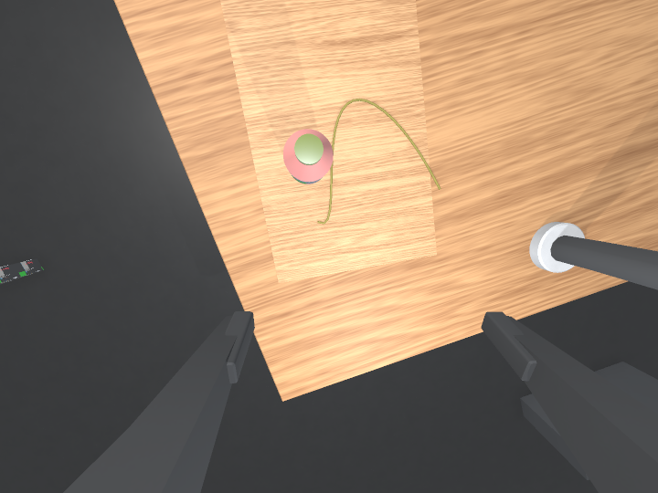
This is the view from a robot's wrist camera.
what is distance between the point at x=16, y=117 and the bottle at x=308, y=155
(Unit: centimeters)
125.2 centimeters

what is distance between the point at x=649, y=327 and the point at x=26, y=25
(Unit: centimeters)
274.6 centimeters

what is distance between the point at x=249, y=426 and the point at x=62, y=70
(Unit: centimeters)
151.1 centimeters

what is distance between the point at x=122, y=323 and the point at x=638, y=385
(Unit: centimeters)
218.1 centimeters

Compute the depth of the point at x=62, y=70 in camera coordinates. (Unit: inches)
35.7 inches

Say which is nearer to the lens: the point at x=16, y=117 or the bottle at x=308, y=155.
The bottle at x=308, y=155

